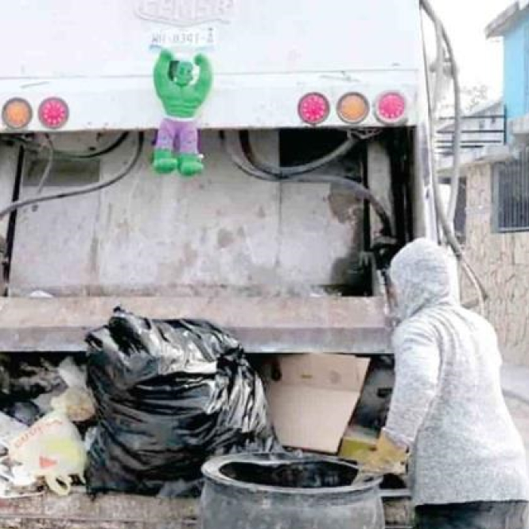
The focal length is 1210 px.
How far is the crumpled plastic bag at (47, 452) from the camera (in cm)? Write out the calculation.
Endpoints: (29, 426), (81, 480)
True size ≈ 23.8 cm
Apparent size = √((81 - 29)² + (480 - 426)²) = 75 px
Depth = focal length × true size / apparent size = 1210 × 23.8 / 75 = 384.0 cm
